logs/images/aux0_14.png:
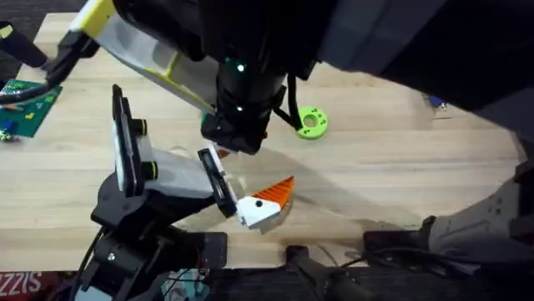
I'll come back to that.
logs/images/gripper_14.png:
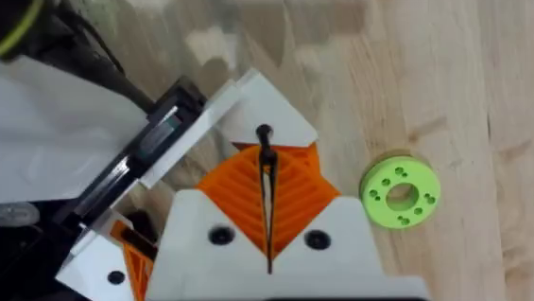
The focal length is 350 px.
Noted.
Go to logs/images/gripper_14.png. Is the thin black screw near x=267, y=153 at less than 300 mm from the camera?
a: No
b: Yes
b
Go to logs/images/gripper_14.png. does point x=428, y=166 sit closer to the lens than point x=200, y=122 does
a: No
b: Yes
a
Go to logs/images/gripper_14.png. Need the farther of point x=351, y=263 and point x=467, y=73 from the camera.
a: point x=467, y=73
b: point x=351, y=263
a
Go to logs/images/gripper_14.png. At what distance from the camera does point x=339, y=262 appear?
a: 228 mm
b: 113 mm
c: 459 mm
b
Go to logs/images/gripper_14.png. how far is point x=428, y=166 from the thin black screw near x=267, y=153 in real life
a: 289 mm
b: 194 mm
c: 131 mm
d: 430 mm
a
